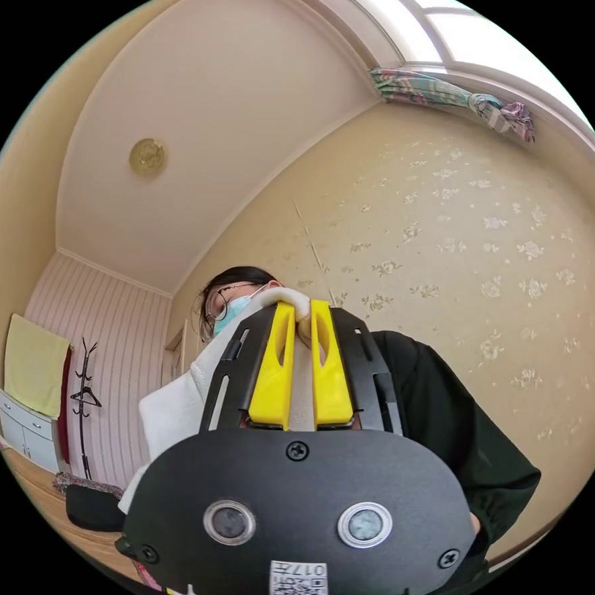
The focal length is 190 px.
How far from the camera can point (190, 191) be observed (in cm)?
171.0

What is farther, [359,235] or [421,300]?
[359,235]

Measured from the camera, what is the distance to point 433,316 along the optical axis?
528 millimetres

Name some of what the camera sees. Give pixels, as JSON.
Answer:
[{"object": "coat rack", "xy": [86, 392]}, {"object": "white long sleeve", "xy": [175, 404]}]

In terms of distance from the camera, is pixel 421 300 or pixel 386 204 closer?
pixel 421 300

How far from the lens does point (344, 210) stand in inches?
37.68

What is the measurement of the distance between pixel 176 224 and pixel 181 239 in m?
0.21

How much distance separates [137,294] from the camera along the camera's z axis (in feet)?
7.60

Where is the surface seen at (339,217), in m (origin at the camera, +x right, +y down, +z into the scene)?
(0.225, -0.434, 0.960)

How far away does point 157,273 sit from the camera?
236.1cm

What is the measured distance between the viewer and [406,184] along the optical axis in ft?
2.50

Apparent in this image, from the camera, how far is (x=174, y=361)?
228.8 centimetres

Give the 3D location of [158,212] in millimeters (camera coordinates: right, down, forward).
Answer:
(-1640, -1008, 1759)

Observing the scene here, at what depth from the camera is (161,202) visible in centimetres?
169.2

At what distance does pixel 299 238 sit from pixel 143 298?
8.957ft

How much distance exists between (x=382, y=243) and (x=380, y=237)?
0.126 ft

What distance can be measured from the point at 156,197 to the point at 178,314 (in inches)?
58.60
